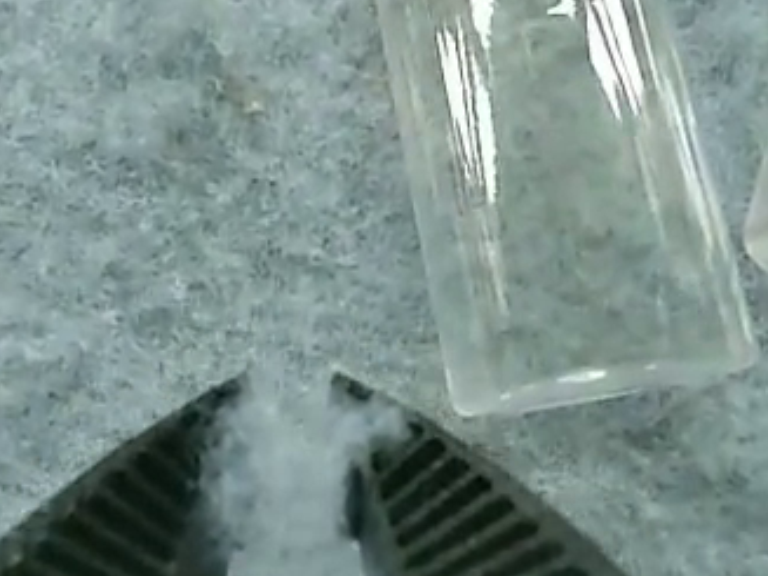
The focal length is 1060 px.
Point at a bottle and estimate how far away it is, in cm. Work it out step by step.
Pixel: (574, 238)
Opposite edges: (389, 68), (666, 13)
Apparent size = sqrt((666 - 389)**2 + (68 - 13)**2) = 282 px
True size ~ 4.8 cm
Distance = focal length * true size / apparent size = 1060 * 4.8 / 282 = 18.0 cm
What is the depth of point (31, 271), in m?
0.172
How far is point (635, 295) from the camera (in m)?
0.171
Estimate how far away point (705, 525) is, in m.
0.164
